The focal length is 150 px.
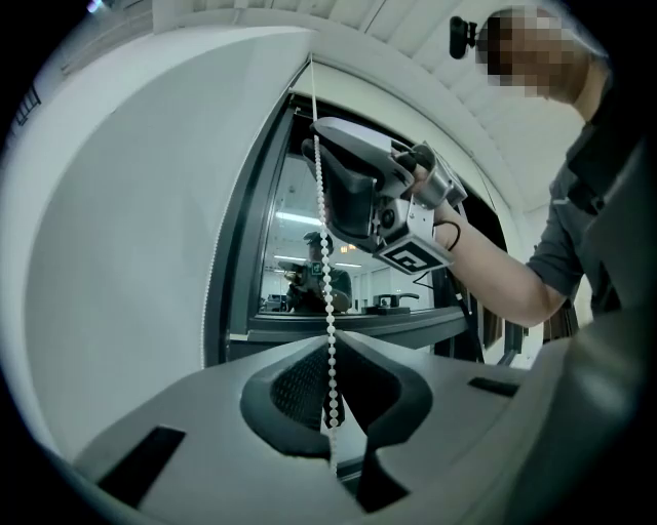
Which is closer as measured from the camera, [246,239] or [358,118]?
[246,239]

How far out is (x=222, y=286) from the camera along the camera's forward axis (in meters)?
0.230

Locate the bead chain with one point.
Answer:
[324,256]

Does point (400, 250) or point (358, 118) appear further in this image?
point (358, 118)

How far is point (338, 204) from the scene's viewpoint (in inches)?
6.29

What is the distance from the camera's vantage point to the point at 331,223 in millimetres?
168

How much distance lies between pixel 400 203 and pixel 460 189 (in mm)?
99

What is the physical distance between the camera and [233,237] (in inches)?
10.48

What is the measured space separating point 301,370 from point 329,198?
0.154m

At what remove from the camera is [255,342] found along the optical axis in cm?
25.0

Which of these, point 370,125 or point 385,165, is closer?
point 385,165

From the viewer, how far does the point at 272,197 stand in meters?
0.345

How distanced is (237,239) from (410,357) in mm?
317

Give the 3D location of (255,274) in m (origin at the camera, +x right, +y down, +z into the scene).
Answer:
(-0.146, 0.028, 0.286)

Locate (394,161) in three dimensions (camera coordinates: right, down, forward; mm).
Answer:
(59, -89, 119)

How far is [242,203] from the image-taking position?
0.289 meters

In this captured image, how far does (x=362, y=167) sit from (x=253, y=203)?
264mm

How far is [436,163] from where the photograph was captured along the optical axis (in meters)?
0.119
